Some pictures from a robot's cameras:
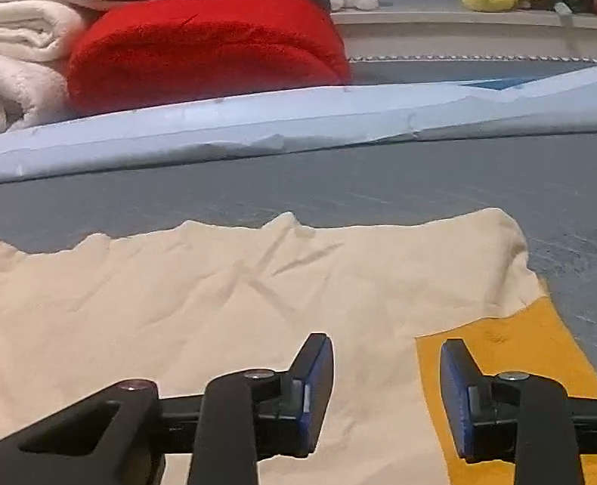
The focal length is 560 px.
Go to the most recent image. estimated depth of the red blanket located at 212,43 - 98.7 cm
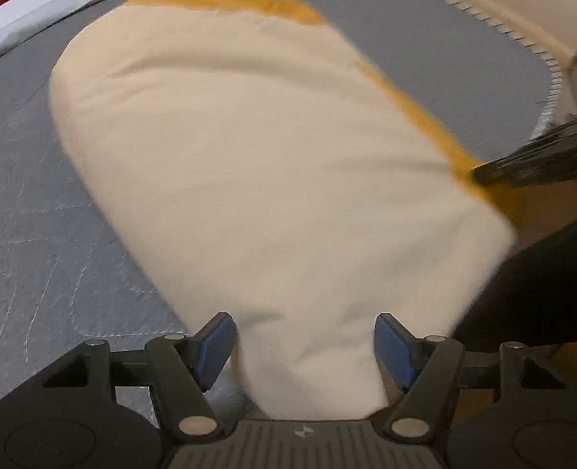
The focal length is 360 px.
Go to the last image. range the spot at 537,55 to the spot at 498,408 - 83.8 cm
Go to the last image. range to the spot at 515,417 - 5.5 cm
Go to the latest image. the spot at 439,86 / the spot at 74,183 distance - 41.8 cm
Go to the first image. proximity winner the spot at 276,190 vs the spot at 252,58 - the spot at 276,190
